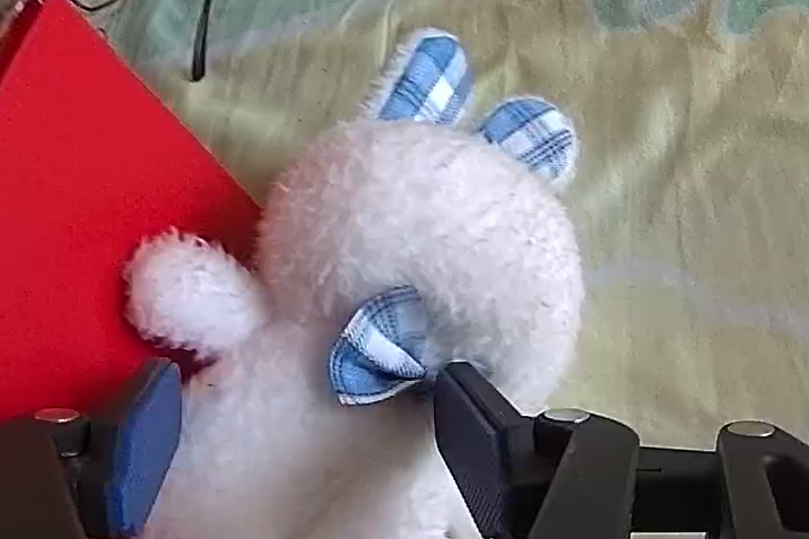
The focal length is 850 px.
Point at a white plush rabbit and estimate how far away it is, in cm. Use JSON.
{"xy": [416, 245], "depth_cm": 16.0}
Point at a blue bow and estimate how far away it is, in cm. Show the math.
Position in the image: (384, 347)
Opposite edges: (329, 373), (427, 324)
Size in pixels = sqrt((427 - 329)^2 + (373 - 324)^2) = 110 px
Physical size ≈ 2.1 cm
Depth = focal length * physical size / size in pixels = 850 * 2.1 / 110 = 16.2 cm
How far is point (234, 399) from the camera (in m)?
0.158
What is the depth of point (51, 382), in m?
0.156
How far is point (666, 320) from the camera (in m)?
0.191
